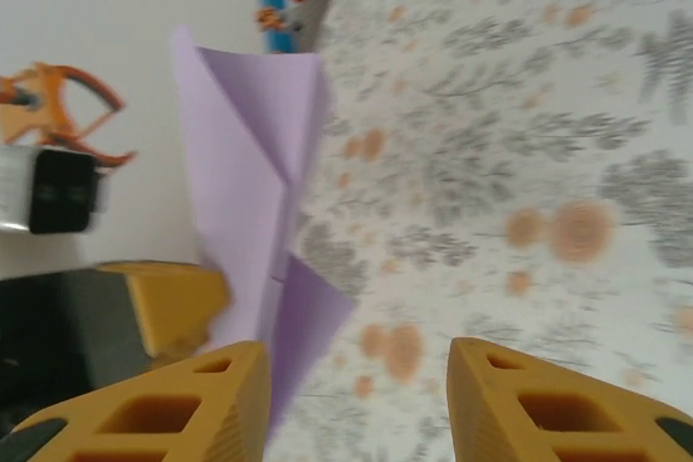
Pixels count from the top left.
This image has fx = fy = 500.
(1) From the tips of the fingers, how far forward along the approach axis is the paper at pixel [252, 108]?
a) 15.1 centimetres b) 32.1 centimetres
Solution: a) 15.1 centimetres
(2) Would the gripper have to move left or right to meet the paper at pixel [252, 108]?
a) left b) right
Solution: a) left
